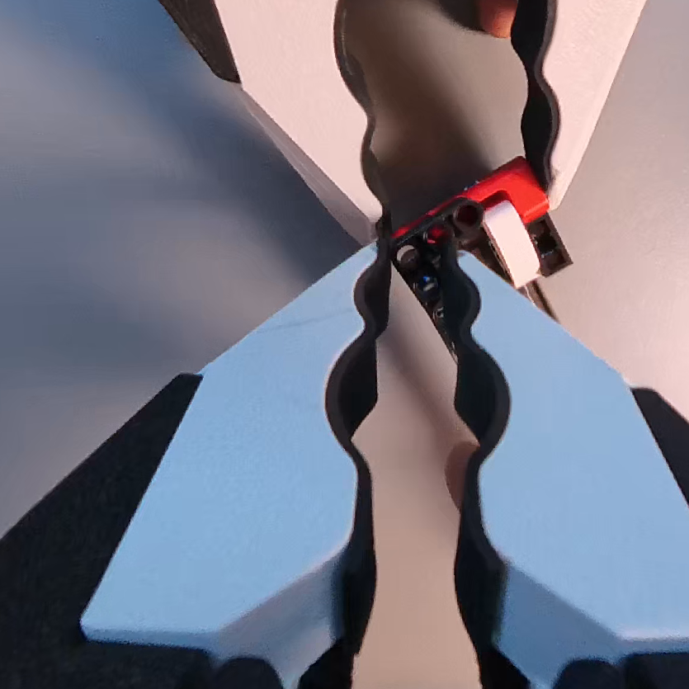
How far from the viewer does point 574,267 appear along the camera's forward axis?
0.18 meters

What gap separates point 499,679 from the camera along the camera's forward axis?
0.697 feet

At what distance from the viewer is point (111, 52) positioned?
0.17m

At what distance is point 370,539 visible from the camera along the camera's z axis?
0.276 ft

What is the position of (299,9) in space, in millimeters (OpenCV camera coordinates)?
(-6, -57, 112)

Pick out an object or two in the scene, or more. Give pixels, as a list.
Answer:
- small black holed beam (436, 298)

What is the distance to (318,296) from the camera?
0.378ft

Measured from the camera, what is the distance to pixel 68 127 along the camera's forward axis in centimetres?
17.5

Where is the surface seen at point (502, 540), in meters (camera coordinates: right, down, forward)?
(0.018, 0.021, 0.072)

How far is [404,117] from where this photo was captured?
0.574 feet

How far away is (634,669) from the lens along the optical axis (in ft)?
0.20
